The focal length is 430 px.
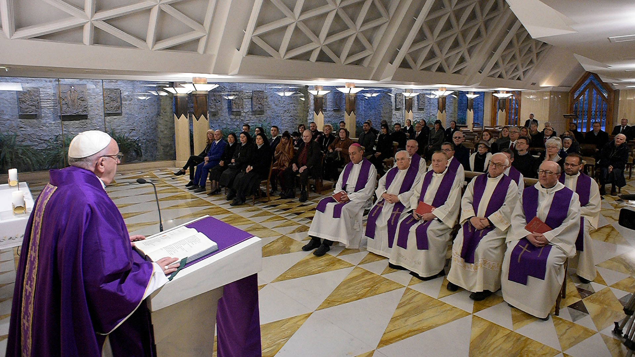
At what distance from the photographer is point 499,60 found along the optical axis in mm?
16156

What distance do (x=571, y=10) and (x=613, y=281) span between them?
2882 millimetres

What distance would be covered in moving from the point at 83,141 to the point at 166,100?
39.9ft

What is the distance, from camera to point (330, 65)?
11.3m

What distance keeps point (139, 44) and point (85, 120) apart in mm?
4550

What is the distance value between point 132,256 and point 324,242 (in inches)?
149

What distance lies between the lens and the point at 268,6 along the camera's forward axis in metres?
9.27

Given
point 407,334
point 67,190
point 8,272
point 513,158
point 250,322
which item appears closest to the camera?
point 67,190

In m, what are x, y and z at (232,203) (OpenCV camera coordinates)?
(-1.66, 0.50, 8.45)

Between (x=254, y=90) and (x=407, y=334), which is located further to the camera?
(x=254, y=90)

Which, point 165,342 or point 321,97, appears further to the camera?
point 321,97

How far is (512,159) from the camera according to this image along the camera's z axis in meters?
5.71

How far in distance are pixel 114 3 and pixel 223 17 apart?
6.63ft

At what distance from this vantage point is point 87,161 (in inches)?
82.8

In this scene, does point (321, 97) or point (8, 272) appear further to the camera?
point (321, 97)

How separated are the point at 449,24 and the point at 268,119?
6660 mm

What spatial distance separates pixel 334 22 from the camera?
35.4 ft

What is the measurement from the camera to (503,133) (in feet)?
31.8

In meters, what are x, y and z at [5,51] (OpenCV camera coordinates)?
(-4.93, -2.00, 6.82)

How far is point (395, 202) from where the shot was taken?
5.39m

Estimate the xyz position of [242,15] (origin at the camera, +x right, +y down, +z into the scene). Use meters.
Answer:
(-1.54, -3.34, 8.87)

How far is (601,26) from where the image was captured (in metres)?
4.56

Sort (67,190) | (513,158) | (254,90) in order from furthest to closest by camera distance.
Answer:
(254,90)
(513,158)
(67,190)
